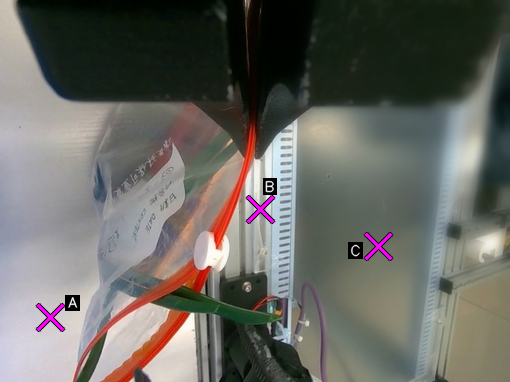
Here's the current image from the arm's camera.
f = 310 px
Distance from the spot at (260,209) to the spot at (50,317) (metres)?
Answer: 0.282 meters
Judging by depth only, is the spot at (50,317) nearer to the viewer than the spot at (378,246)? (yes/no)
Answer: yes
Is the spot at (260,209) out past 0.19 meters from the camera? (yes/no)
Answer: yes
